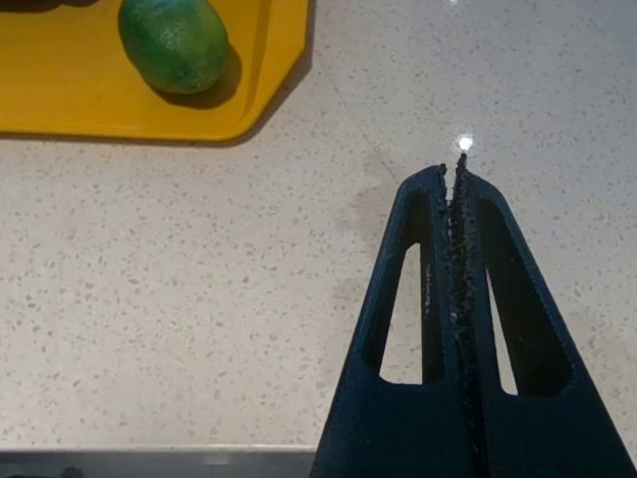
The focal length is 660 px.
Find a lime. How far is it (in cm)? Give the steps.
Pixel: (169, 21)
Edge pixels: (120, 37), (226, 37)
Apparent size = 226 − 120 = 106 px
Actual size ≈ 6.2 cm
Depth = focal length × actual size / apparent size = 660 × 6.2 / 106 = 38.6 cm
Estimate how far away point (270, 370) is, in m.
0.344
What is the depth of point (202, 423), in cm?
32.9
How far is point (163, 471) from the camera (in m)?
0.318
